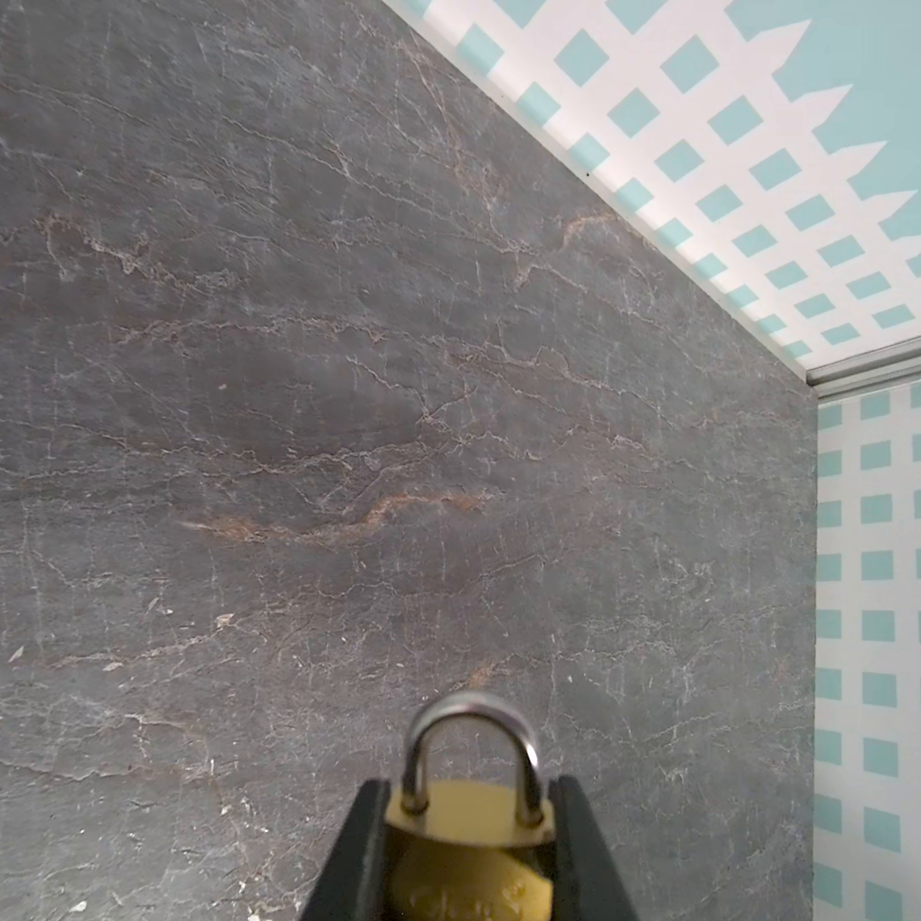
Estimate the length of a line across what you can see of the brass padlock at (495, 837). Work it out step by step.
Physical span ≈ 2.3 cm
Opposite edges: (389, 837), (554, 837)
Span in the image = 554 - 389 = 165 px
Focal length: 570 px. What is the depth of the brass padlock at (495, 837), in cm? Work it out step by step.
Distance = focal length * physical span / span in the image = 570 * 2.3 / 165 = 7.9 cm
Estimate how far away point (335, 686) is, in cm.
29.4
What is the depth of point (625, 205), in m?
0.495
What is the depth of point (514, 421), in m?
0.388
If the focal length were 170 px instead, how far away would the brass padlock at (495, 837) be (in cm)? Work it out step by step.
Distance = focal length * physical span / span in the image = 170 * 2.3 / 165 = 2.4 cm
